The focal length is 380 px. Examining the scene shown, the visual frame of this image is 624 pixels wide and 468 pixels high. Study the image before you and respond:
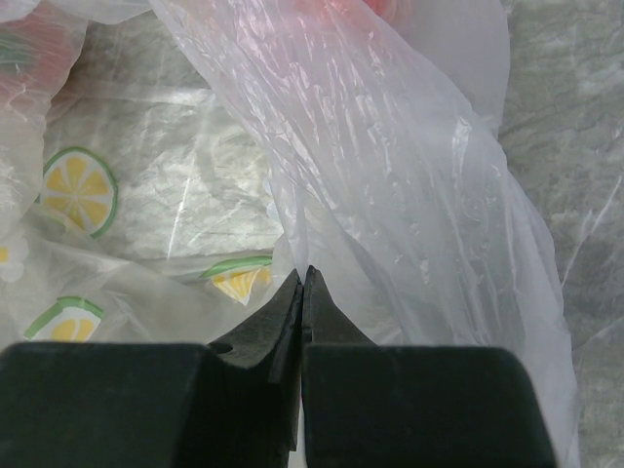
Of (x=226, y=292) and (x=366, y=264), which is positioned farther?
(x=226, y=292)

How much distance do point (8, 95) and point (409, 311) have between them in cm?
25.5

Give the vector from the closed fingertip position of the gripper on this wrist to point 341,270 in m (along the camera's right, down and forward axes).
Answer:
(0.018, 0.004, 0.079)

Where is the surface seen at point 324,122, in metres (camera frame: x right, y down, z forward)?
(0.002, -0.065, 0.225)

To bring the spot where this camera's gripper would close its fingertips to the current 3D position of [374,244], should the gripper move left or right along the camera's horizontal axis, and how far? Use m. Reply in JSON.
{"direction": "right", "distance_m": 0.037}

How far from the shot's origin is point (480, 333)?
21.5 centimetres

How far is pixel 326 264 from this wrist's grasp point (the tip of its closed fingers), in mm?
81

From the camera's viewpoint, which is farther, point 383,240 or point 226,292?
point 226,292

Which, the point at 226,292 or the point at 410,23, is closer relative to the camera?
the point at 410,23

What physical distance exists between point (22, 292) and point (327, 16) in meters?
0.267

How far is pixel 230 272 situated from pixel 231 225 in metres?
0.030

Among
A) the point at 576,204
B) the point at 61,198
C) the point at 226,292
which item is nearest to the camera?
the point at 576,204

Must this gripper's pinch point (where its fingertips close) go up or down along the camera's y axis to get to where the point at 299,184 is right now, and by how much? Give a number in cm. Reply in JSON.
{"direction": "up", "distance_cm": 4.7}

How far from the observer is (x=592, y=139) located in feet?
0.659

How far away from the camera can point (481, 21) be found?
207 mm

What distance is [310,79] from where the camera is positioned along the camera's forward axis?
224 mm

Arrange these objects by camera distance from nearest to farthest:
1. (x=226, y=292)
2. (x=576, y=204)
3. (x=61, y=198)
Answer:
1. (x=576, y=204)
2. (x=226, y=292)
3. (x=61, y=198)

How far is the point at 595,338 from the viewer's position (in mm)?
206

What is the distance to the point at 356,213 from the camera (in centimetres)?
22.4

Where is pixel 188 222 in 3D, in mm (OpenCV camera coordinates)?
(-85, -6, 249)

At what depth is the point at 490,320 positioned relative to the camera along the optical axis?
0.213 metres

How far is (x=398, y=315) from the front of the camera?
22.4 cm

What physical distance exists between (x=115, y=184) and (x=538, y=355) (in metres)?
0.282

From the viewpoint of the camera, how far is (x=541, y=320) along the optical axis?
208 millimetres

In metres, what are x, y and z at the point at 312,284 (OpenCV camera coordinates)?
(-0.002, 0.017, 0.125)

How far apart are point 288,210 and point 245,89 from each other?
0.258ft

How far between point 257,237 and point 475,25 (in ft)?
0.568
